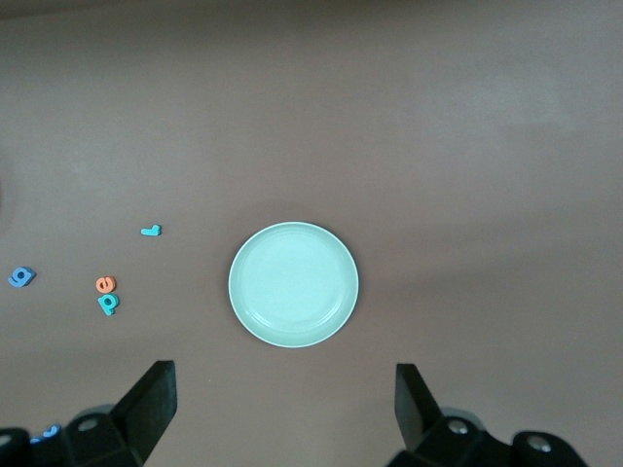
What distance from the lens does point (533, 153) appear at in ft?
1.948

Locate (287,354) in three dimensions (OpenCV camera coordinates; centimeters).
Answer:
(-4.3, 19.5, 61.3)

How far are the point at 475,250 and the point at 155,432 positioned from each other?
1.885ft

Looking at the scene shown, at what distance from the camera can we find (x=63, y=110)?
548 millimetres

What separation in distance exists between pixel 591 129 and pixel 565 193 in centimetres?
10.6

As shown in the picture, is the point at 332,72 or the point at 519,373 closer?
the point at 332,72

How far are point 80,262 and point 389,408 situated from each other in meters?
0.553

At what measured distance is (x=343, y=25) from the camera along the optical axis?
0.554 metres

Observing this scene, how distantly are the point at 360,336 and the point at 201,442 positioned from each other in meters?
0.320

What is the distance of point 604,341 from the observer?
0.638 m

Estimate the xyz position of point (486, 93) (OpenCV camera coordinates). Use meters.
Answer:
(0.266, -0.218, 0.578)

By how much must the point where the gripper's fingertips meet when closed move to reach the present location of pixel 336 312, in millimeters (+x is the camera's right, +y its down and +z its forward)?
(46, 64, 434)

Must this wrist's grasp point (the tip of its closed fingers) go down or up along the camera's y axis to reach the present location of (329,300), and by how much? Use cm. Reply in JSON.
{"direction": "down", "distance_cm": 4.4}

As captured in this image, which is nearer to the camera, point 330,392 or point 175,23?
point 175,23

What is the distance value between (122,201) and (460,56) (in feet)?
1.839

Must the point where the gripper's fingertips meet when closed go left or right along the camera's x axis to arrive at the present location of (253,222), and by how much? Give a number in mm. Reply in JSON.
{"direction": "left", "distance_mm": 82}

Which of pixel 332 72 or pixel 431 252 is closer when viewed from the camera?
pixel 332 72

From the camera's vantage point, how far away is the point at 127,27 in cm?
53.8

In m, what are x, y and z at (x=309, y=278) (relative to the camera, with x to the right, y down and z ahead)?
(-0.008, 0.069, 0.596)

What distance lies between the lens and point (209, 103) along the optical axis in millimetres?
558

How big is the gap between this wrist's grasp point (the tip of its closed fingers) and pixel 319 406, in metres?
0.516

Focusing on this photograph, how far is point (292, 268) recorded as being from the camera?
0.592 m

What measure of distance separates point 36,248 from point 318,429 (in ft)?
1.755

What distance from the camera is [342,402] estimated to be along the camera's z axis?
2.062 feet

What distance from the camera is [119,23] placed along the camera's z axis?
0.537 meters
